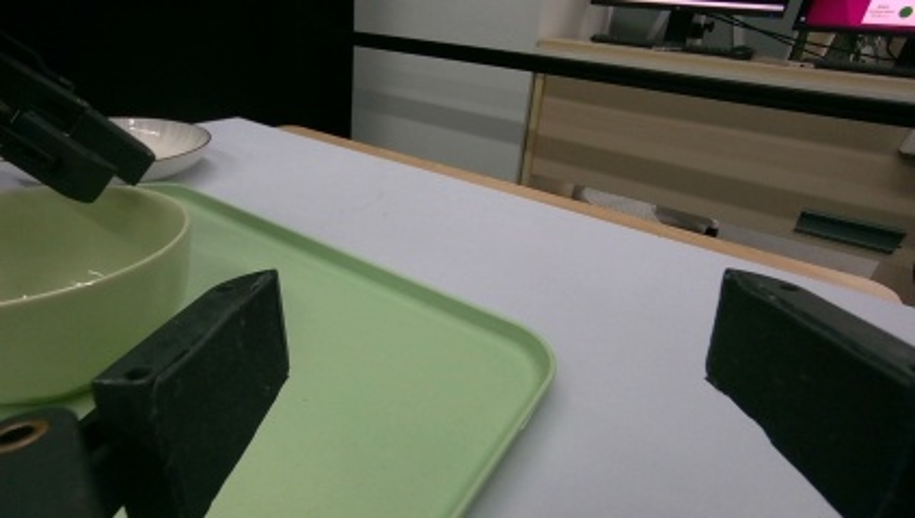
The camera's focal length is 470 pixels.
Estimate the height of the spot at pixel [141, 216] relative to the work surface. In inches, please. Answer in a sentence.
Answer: The spot at pixel [141, 216] is 2.0 in above the work surface.
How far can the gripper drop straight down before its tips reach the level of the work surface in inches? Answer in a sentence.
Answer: The tool tip's height over the work surface is 4.0 in.
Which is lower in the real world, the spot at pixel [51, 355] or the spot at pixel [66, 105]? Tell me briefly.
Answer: The one that's lower is the spot at pixel [51, 355].
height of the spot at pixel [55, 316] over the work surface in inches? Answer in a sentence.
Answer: Measured up from the work surface, the spot at pixel [55, 316] is at 2.1 in.
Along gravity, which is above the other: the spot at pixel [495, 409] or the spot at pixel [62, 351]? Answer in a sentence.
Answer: Of the spot at pixel [495, 409] and the spot at pixel [62, 351], the spot at pixel [62, 351] is higher.
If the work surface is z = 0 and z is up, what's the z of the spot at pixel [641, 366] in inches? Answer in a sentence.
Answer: Measured up from the work surface, the spot at pixel [641, 366] is at 0.0 in.
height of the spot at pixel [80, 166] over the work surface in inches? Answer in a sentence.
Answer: Measured up from the work surface, the spot at pixel [80, 166] is at 3.3 in.
